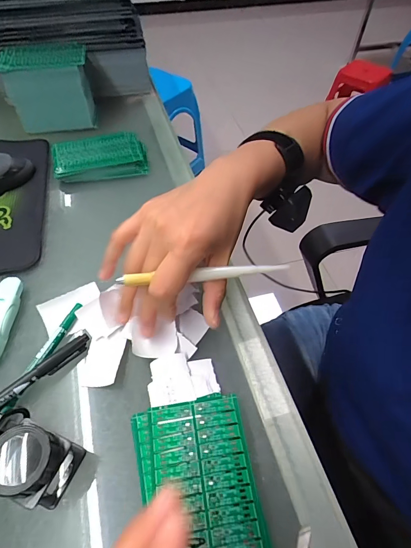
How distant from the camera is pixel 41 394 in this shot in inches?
10.75

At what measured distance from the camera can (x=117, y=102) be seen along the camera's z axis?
0.578m

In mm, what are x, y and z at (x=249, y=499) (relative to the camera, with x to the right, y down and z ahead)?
(30, 152, 220)

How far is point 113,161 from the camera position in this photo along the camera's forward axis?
442mm

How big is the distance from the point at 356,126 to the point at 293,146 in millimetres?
60

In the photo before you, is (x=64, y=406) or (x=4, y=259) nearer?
(x=64, y=406)

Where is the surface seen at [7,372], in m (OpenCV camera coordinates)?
(-0.170, 0.085, 0.280)

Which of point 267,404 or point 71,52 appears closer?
point 267,404

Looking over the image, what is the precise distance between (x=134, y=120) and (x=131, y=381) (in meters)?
0.445

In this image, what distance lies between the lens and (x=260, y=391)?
10.94 inches

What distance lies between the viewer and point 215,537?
208 millimetres

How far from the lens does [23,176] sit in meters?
0.434

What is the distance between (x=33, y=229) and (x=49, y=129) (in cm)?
21.4

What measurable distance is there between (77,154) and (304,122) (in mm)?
295

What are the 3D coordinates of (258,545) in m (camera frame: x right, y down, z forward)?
(0.033, 0.171, 0.206)

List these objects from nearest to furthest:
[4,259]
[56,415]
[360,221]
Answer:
1. [56,415]
2. [4,259]
3. [360,221]

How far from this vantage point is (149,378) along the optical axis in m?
0.276

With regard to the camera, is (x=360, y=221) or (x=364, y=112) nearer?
(x=364, y=112)

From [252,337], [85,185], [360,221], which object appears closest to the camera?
[252,337]

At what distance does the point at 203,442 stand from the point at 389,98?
1.092ft

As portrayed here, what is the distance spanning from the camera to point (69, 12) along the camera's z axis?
46.9 cm

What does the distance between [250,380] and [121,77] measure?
542 mm

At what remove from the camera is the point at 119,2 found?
1.547 ft
